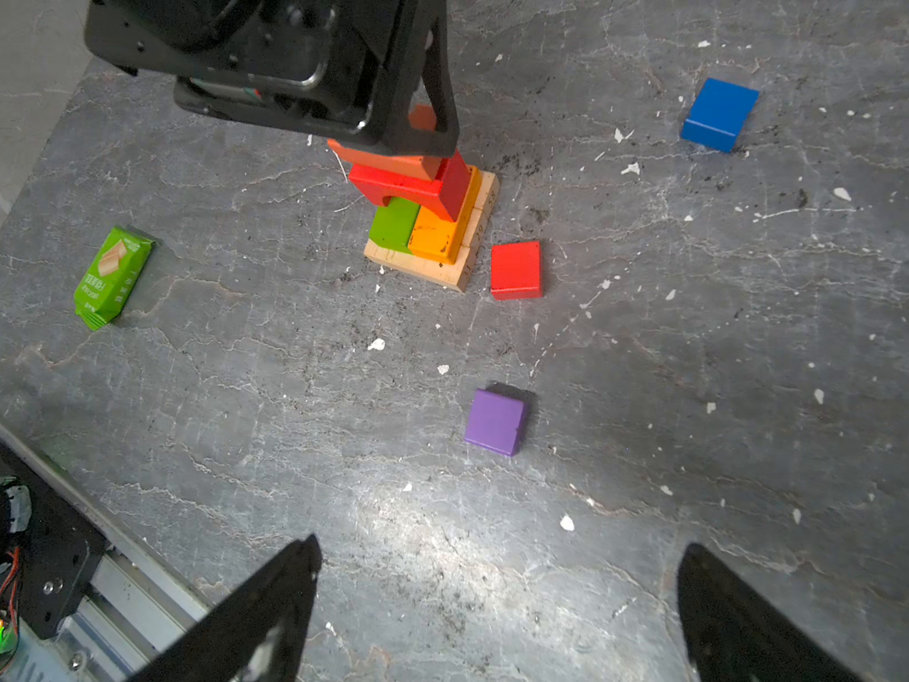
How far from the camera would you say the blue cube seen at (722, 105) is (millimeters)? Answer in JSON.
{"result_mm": 219}
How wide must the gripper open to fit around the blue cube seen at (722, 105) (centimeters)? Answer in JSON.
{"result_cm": 3.0}
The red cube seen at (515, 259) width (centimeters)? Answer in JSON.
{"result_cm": 3.0}
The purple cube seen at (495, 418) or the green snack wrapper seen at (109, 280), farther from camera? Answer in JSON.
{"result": "green snack wrapper"}
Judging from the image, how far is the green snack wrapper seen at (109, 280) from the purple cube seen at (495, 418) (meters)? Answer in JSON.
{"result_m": 0.355}
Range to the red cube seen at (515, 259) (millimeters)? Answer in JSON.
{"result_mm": 233}
